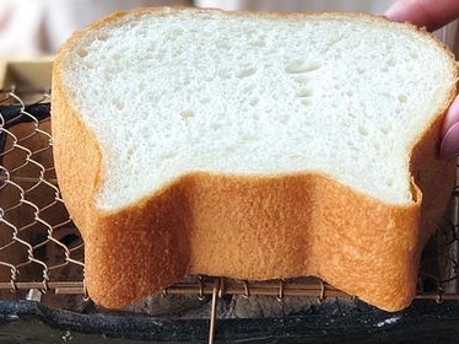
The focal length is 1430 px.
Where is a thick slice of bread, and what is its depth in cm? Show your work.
Location: (250, 148)
Opposite edges: (55, 144), (453, 166)
Span in pixels = √((453 - 55)² + (166 - 144)²) = 399 px
Real span ≈ 12.5 cm
Depth = focal length · real span / span in pixels = 1430 · 12.5 / 399 = 44.8 cm
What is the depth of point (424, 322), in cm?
42.3
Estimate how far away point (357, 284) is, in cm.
42.7
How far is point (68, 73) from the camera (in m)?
0.472
